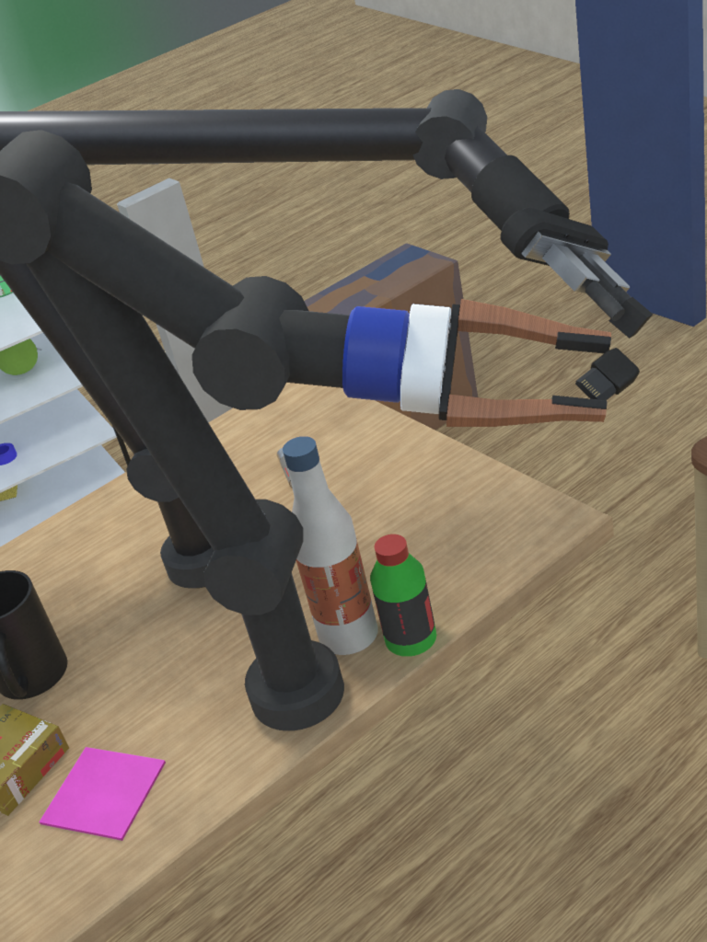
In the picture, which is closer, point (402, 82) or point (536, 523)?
point (536, 523)

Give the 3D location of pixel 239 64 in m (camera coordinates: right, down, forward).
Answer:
(-0.531, -1.900, 5.532)

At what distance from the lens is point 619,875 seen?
1.83 metres

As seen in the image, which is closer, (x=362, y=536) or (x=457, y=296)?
(x=362, y=536)

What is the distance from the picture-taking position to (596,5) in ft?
8.98

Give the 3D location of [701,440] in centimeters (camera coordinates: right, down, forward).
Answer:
(56.2, -5.0, 190.7)

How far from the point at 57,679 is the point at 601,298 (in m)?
0.65

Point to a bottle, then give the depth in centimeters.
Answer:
(401, 598), 108.8 centimeters

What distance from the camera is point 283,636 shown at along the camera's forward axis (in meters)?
1.04

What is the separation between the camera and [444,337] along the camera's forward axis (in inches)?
32.16

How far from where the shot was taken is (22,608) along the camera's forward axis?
3.725 feet

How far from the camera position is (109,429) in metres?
2.37

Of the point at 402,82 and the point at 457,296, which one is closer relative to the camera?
the point at 457,296

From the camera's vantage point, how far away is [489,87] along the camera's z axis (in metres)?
4.68

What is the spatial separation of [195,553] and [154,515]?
15.2 centimetres

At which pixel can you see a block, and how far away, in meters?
(631, 317), 0.975 meters

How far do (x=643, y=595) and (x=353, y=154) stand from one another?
144.2cm

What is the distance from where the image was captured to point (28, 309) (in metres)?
1.11

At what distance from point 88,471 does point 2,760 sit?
1.47 metres
